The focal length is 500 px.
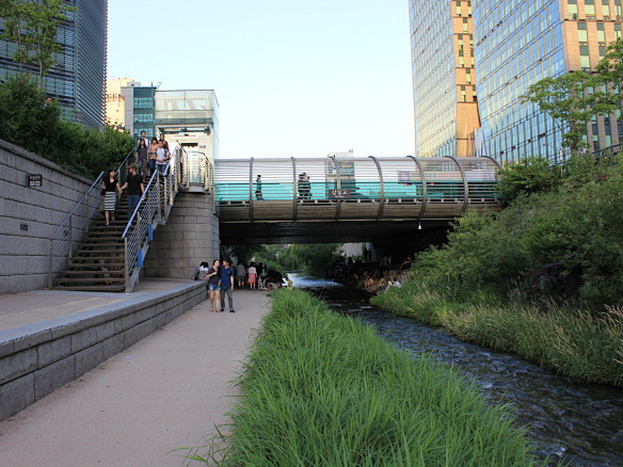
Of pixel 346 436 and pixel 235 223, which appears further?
pixel 235 223

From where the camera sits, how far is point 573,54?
51327 millimetres

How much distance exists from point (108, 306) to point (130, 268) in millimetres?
5133

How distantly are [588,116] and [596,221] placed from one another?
1917cm

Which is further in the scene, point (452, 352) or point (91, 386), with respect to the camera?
point (452, 352)

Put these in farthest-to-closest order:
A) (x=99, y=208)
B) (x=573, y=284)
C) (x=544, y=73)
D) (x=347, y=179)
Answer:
(x=544, y=73), (x=347, y=179), (x=99, y=208), (x=573, y=284)

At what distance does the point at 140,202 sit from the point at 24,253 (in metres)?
3.80

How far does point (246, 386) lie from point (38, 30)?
80.9ft

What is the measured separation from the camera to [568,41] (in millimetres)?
51312

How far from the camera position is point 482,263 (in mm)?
19017

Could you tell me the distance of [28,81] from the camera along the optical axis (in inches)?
604

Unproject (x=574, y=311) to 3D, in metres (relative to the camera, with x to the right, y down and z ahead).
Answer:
(6.69, 2.00, 12.93)

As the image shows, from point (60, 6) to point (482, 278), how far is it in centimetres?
2038

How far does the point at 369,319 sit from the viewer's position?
1849 centimetres

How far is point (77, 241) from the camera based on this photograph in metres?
14.5

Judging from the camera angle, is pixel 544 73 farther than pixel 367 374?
Yes

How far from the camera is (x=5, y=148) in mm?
10508

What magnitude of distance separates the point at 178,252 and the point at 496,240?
12.6 meters

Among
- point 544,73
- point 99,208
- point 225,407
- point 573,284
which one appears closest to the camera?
point 225,407

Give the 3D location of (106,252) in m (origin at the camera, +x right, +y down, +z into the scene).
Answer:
(-5.80, 0.53, 13.95)

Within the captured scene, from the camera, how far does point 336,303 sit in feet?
84.1

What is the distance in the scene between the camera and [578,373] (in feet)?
31.9

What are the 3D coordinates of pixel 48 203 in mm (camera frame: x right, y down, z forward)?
(-6771, -782, 12682)
